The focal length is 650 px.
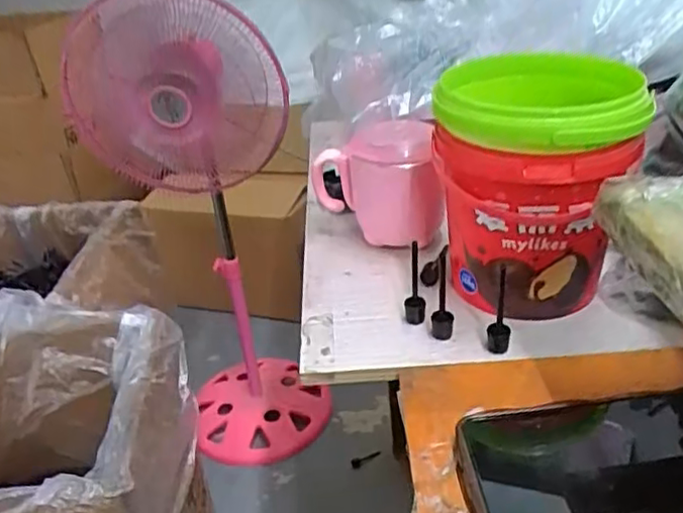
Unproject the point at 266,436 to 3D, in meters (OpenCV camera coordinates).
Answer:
(-0.153, 0.367, 1.332)

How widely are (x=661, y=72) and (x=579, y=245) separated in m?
0.20

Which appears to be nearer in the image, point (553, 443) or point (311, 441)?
point (553, 443)

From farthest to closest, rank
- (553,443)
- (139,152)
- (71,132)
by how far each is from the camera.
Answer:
(71,132) → (139,152) → (553,443)

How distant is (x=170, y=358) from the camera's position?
87.4cm

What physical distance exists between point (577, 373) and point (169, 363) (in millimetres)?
604

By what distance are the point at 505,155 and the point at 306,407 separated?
1.06 m

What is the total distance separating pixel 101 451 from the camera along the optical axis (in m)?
0.77

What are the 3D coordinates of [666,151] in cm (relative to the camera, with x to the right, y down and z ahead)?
(23.4, -7.5, 47.2)

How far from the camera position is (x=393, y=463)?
125.8cm

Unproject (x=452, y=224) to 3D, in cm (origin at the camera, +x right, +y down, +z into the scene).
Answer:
(7.8, -2.2, 46.2)

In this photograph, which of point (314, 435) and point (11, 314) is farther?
point (314, 435)

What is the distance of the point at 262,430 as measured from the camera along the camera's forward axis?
4.351 feet

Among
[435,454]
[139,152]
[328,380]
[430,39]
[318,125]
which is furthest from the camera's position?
[139,152]

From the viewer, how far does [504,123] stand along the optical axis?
380mm

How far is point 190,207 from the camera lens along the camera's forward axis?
1530 millimetres

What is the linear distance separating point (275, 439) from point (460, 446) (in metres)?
1.03

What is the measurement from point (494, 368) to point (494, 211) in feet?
0.33

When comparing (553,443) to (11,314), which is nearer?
(553,443)

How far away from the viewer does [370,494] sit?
120.7 centimetres

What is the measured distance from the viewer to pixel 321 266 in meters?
0.54

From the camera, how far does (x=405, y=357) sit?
43.3 centimetres

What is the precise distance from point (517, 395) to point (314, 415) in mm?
1020
